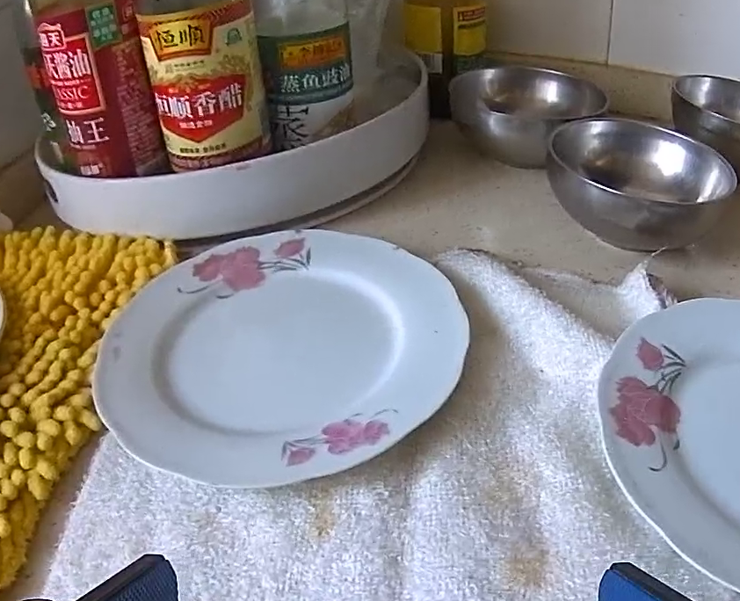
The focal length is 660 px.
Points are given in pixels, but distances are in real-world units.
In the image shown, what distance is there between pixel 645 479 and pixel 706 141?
1.037ft

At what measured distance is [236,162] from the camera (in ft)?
1.241

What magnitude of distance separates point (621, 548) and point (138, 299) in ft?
0.864

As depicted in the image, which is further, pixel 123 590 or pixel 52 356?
pixel 52 356

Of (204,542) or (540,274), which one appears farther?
(540,274)

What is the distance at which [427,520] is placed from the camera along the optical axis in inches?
9.32

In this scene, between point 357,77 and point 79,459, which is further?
point 357,77

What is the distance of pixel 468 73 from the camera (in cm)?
48.2

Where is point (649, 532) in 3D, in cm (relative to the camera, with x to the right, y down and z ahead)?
(10.5, 8.4, 22.0)

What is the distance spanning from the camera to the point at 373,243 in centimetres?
36.3

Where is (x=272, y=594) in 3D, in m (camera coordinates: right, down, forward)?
(-0.036, 0.103, 0.217)

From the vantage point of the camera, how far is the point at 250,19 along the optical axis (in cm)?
34.3

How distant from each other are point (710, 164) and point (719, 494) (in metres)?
0.231

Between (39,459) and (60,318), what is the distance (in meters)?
0.099

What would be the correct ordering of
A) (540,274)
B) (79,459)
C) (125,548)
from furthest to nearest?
(540,274)
(79,459)
(125,548)

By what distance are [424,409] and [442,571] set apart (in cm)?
6.8

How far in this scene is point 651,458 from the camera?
23.2cm

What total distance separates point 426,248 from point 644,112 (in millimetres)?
302

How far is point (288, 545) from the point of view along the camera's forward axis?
23.3cm

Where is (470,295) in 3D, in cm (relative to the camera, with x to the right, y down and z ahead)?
(5.1, -0.3, 33.5)

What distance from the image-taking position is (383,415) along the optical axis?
0.266 metres

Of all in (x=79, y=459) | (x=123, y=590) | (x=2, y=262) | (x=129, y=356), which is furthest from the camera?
(x=2, y=262)

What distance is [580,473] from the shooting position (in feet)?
0.804
